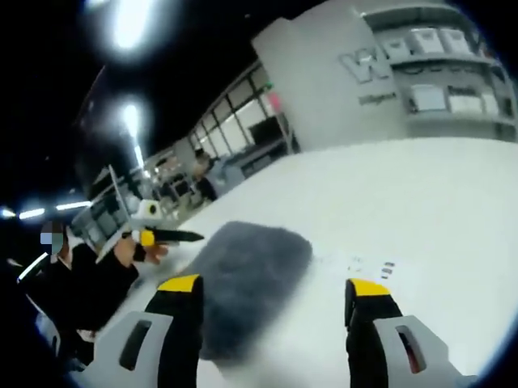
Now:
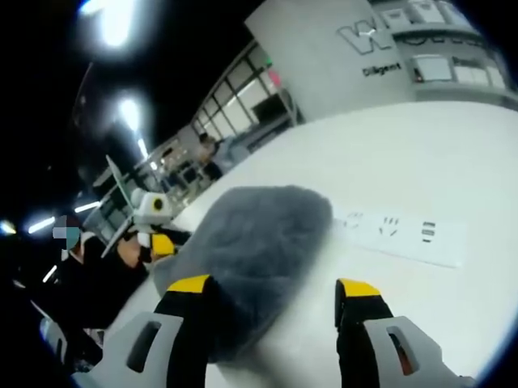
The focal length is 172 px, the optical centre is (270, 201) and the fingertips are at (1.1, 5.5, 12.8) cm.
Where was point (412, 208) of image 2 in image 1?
[385, 248]
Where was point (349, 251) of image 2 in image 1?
[323, 285]
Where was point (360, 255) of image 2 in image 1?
[331, 291]
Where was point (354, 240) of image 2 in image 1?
[327, 275]
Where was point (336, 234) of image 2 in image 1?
[314, 269]
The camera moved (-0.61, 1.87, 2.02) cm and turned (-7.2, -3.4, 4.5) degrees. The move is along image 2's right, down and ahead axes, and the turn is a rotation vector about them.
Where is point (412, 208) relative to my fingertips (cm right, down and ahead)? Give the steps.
In image 1: (385, 248)
Lens distortion: too large to triangulate
Estimated depth ≈ 15.2 cm
Right of the camera ≈ 16.9 cm
Down from the camera ≈ 0.9 cm
Offset = (right, down, depth) - fingertips = (16.9, 0.9, 15.2) - (1.1, 5.5, 12.8) = (15.8, -4.6, 2.4) cm
Is that point where the fingertips would close? no
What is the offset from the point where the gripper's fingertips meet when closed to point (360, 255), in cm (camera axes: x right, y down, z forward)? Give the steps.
In image 1: (331, 291)
Lens distortion: too large to triangulate
Estimated depth ≈ 15.4 cm
Right of the camera ≈ 9.4 cm
Down from the camera ≈ 5.6 cm
Offset = (right, down, depth) - fingertips = (9.4, 5.6, 15.4) - (1.1, 5.5, 12.8) = (8.3, 0.1, 2.6) cm
Is that point where the fingertips would close? no
